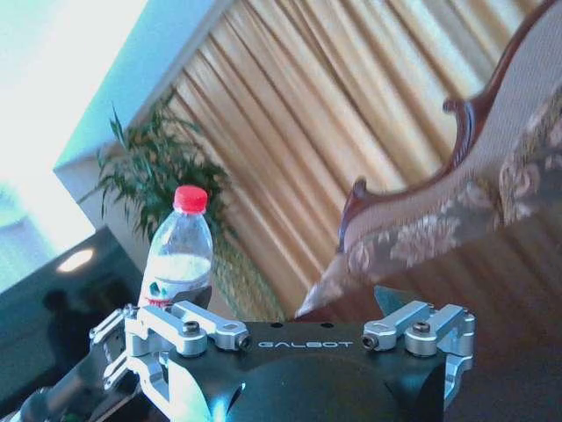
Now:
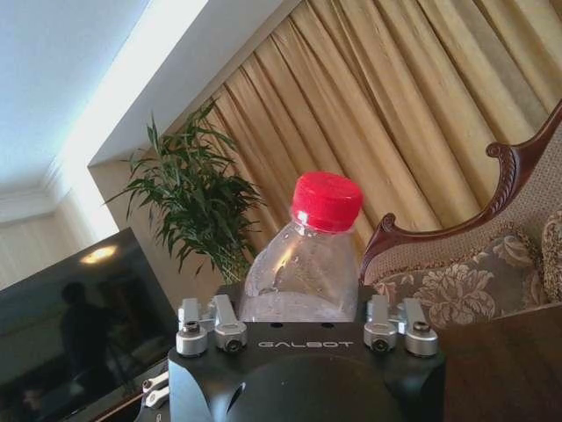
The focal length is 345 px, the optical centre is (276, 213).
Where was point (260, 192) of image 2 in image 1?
[232, 174]
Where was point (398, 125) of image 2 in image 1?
[359, 92]
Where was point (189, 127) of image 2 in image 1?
[153, 117]
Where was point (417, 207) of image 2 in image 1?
[385, 169]
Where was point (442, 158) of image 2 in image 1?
[403, 120]
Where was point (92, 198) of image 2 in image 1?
[62, 201]
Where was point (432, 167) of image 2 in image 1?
[395, 130]
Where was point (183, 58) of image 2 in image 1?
[136, 46]
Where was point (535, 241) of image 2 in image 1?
[493, 185]
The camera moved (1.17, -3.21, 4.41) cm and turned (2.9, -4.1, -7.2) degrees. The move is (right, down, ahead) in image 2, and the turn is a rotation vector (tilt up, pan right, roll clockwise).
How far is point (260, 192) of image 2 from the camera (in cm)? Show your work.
In image 1: (232, 174)
Lens distortion: small
Without the rotation = (232, 174) rotated by (-2.9, 4.1, 7.2) degrees = (261, 188)
Parallax in y = 188 - 192 = -4 px, too small to triangulate
Estimated depth ~ 279.8 cm
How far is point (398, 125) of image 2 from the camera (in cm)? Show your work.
In image 1: (359, 92)
Lens distortion: small
Without the rotation = (359, 92) rotated by (-2.9, 4.1, 7.2) degrees = (398, 122)
Parallax in y = 122 - 125 = -3 px, too small to triangulate
Estimated depth ~ 214.1 cm
